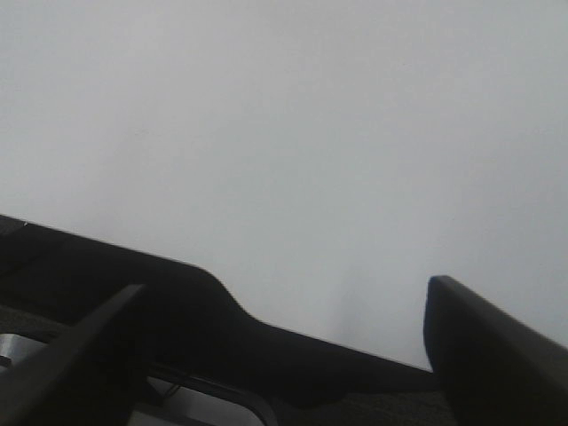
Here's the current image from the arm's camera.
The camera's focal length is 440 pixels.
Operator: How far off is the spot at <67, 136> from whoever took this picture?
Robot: 0.340 m
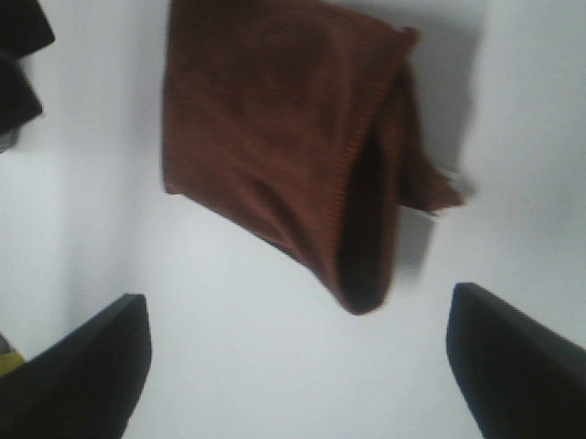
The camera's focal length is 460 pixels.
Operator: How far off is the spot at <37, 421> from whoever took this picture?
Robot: 0.071 m
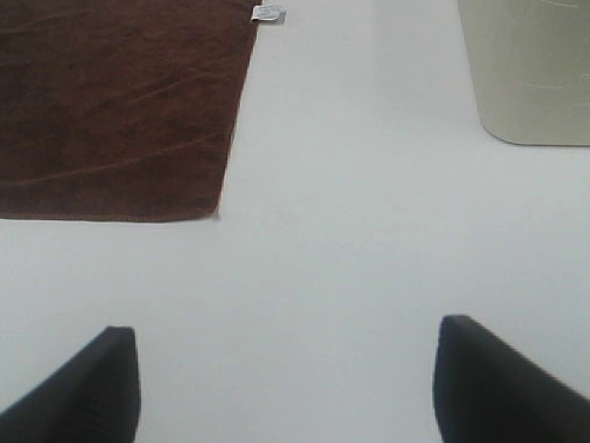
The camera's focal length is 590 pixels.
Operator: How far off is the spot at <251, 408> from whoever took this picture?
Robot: 0.350 m
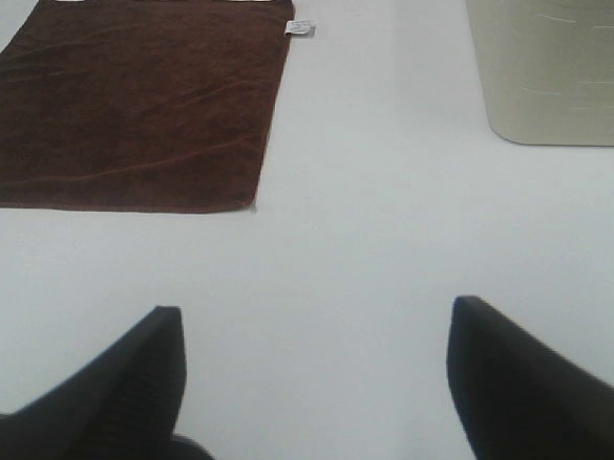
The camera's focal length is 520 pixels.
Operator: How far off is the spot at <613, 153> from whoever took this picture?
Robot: 0.457 m
